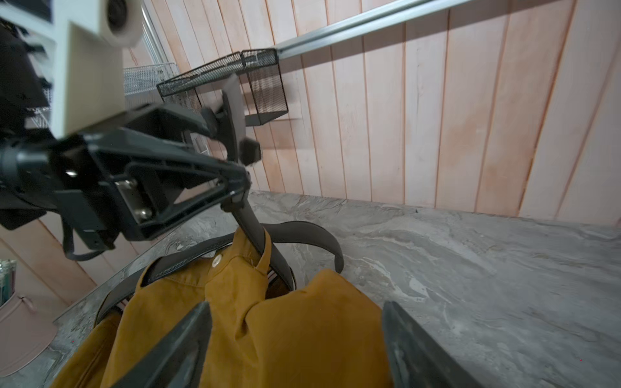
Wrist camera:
Q: Which has the larger depth value, the surface at (x=401, y=270) or the surface at (x=533, y=315)? Answer in a sentence.
A: The surface at (x=401, y=270) lies farther out.
Q: Nearer to camera: the surface at (x=440, y=37), or the surface at (x=112, y=198)? Tell me briefly.
A: the surface at (x=112, y=198)
Q: Please tell me whether the surface at (x=453, y=218) or the surface at (x=534, y=246) is farther from the camera. Answer in a sentence.
A: My answer is the surface at (x=453, y=218).
Q: Tell me the distance from the viewpoint to the surface at (x=456, y=69). Use m. Tell me briefly.
A: Around 0.379 m.
